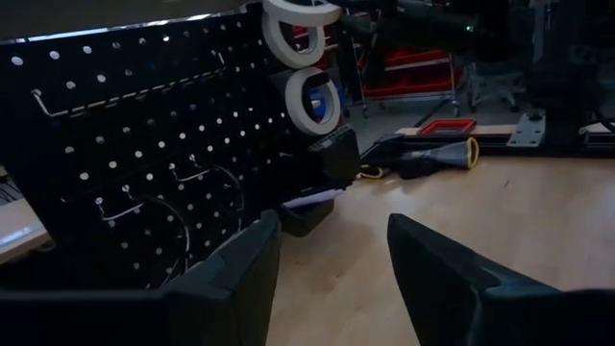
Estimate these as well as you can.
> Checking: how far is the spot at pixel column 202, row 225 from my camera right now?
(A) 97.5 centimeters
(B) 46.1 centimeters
B
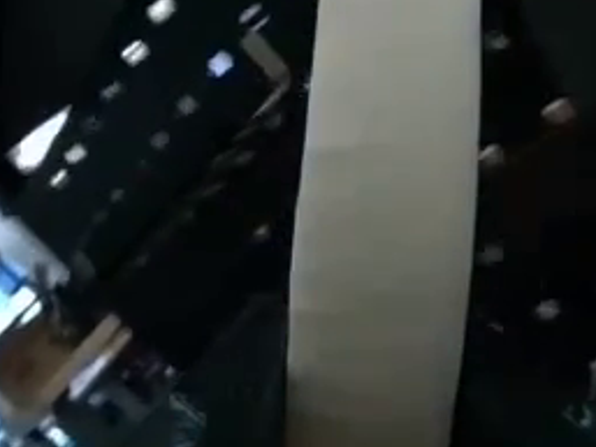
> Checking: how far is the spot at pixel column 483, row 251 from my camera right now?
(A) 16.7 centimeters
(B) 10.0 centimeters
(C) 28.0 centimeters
C
